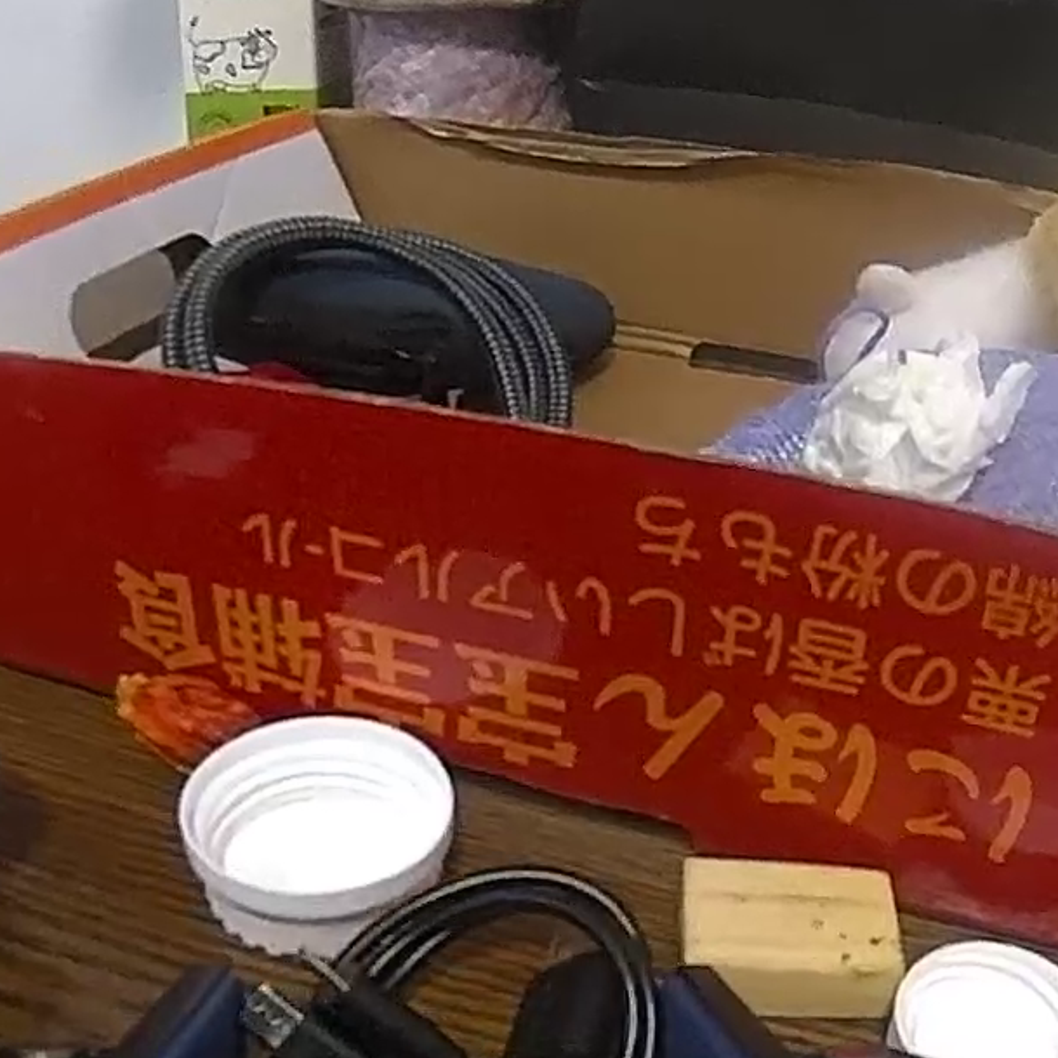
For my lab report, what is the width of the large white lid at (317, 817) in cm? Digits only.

4.2

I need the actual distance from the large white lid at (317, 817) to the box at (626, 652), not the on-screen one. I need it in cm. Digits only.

5.3

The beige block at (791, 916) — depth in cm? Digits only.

17.8

